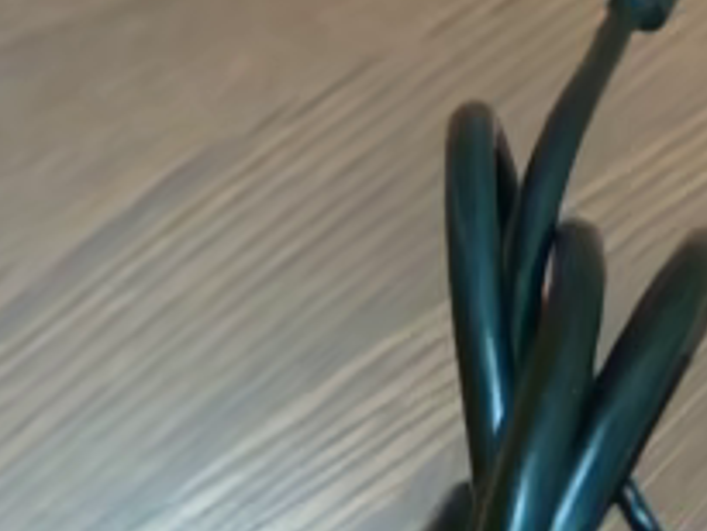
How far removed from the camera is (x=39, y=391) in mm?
454

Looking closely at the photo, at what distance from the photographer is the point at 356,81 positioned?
0.546 meters

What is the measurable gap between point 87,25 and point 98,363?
0.176 metres

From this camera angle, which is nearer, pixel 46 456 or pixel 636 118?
pixel 46 456

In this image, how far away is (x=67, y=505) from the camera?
43.3 cm

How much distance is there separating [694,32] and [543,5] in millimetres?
84

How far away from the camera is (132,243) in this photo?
0.491 meters

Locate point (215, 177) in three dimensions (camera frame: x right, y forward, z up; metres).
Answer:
(-0.059, 0.511, 0.039)

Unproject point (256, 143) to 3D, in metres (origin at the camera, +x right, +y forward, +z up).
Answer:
(-0.042, 0.523, 0.056)

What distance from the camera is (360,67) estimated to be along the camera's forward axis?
21.70 inches

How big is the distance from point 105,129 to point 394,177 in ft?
0.426

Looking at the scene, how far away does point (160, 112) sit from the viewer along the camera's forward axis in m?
0.526

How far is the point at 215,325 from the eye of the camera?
1.557 feet

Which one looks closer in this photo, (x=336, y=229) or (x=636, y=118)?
(x=336, y=229)

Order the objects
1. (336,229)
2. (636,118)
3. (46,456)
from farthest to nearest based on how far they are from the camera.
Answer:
1. (636,118)
2. (336,229)
3. (46,456)

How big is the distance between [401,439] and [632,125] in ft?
0.676

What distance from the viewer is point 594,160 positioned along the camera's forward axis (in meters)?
0.534
